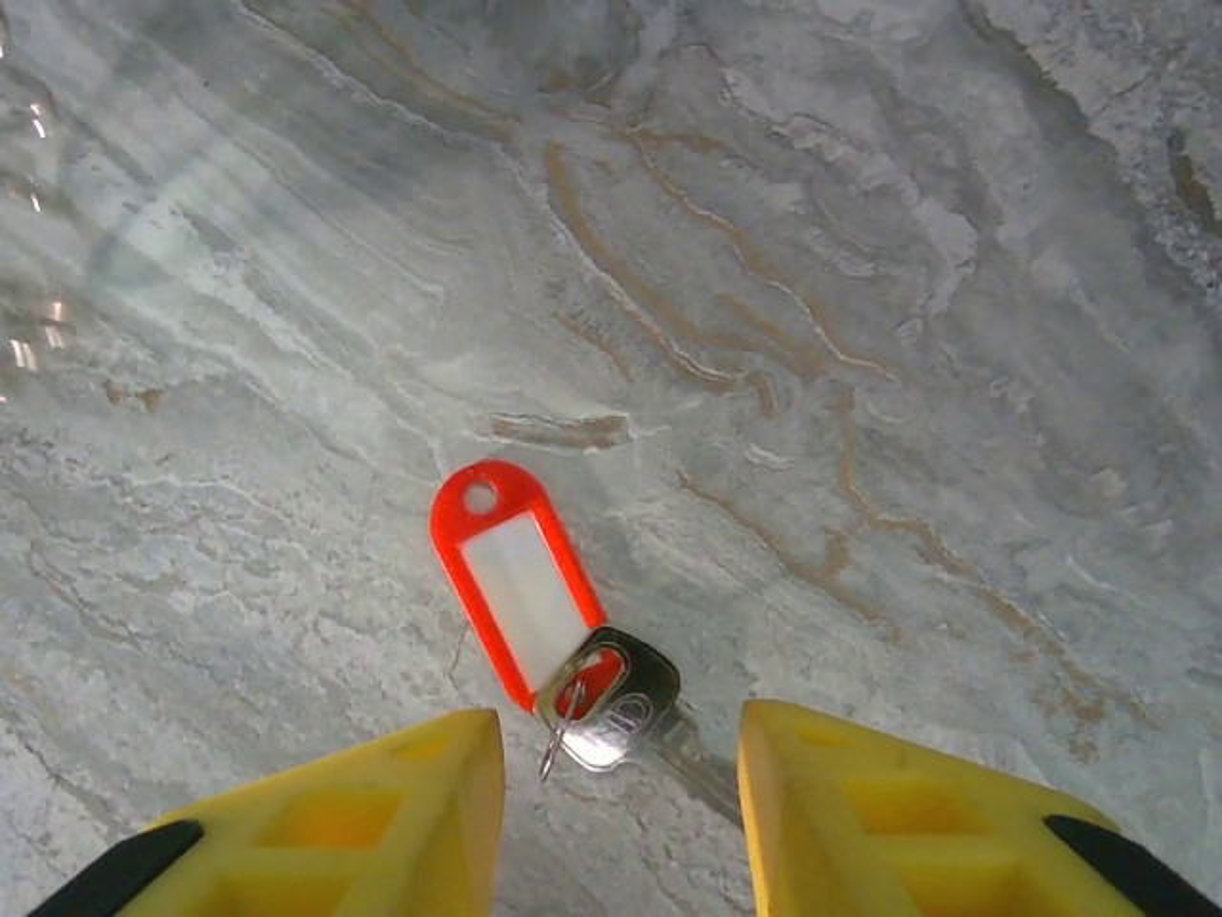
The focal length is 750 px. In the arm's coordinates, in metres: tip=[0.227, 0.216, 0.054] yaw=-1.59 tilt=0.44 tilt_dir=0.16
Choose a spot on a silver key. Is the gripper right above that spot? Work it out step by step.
Silver key: pixel (621, 707)
Where the gripper would land: (639, 657)
Offset right in the image ≈ -0.004 m
Offset up in the image ≈ -0.009 m
Image right, in the arm's axes = (cos(yaw), sin(yaw)) = (cos(-1.59), sin(-1.59)) = (-0.019, -1.000)
Image up, in the arm's axes = (-sin(yaw), cos(yaw)) = (1.000, -0.019)
Move = offset right × image right + offset up × image up = -0.004 × (-0.019, -1.000) + (-0.009) × (1.000, -0.019) = (-0.009, 0.004) m
Goal = tip + move = (0.227, 0.216) + (-0.009, 0.004) = (0.218, 0.220) m
Distance to move = √((-0.009)² + 0.004²) = 0.010 m
Lined up (within 0.02 m)? 0.010 < 0.02, so yes
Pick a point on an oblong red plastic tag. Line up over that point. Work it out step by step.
Oblong red plastic tag: pixel (516, 581)
Where the gripper would land: (639, 657)
Offset right in the image ≈ -0.022 m
Offset up in the image ≈ 0.014 m
Image right, in the arm's axes = (cos(yaw), sin(yaw)) = (cos(-1.59), sin(-1.59)) = (-0.019, -1.000)
Image up, in the arm's axes = (-sin(yaw), cos(yaw)) = (1.000, -0.019)
Move = offset right × image right + offset up × image up = -0.022 × (-0.019, -1.000) + 0.014 × (1.000, -0.019) = (0.014, 0.022) m
Goal = tip + move = (0.227, 0.216) + (0.014, 0.022) = (0.241, 0.238) m
Distance to move = √(0.014² + 0.022²) = 0.026 m
Lined up before moving (within 0.02 m)? 0.026 ≥ 0.02, so no
